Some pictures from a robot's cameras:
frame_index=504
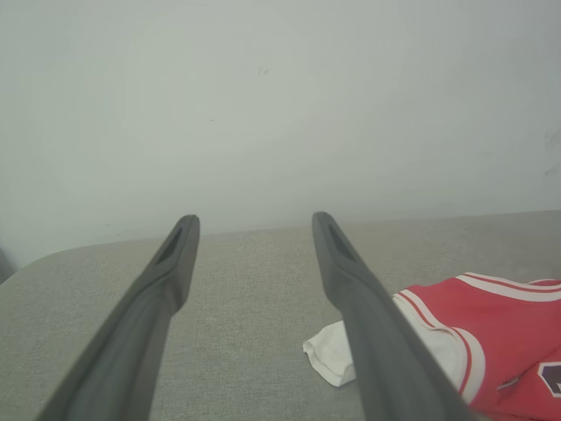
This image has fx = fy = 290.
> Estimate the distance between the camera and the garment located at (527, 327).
0.247 m
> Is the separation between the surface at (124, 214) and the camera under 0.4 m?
no
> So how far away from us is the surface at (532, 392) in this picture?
0.208 m
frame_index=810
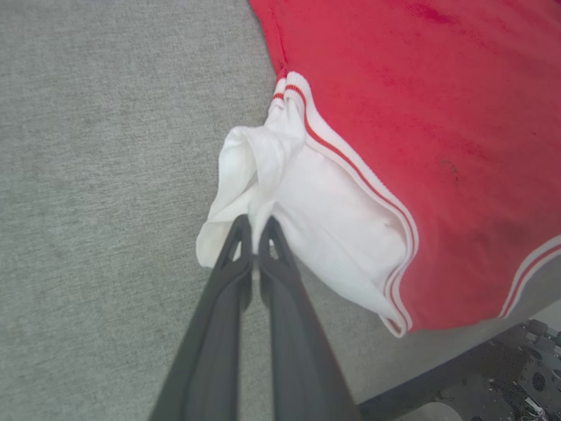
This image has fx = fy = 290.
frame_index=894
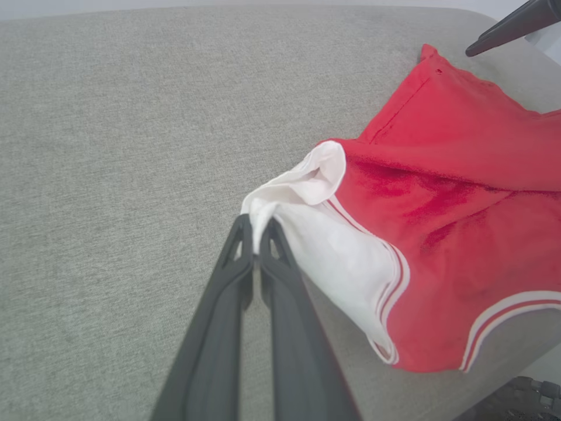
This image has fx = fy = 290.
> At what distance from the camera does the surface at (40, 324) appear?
0.155 m
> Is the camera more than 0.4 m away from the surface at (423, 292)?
no
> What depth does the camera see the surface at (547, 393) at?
0.402 m
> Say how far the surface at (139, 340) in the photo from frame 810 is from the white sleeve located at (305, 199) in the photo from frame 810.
0.107 m
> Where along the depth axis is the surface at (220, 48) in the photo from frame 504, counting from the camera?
0.523 m
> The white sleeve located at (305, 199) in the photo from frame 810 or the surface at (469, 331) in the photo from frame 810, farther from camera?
the surface at (469, 331) in the photo from frame 810
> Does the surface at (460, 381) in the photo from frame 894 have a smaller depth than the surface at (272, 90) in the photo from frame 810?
no
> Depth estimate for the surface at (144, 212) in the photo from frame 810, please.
0.140 m
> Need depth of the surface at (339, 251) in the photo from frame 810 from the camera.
0.145 m
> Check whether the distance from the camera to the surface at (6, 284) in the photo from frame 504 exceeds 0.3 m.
yes
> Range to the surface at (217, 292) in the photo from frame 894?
0.071 m
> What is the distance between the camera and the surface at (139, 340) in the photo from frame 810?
0.134 m
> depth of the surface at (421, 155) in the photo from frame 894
0.247 m
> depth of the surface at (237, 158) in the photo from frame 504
0.612 m
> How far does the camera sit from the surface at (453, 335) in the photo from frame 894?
0.195 m
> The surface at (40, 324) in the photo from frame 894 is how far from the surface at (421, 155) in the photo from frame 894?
0.296 m
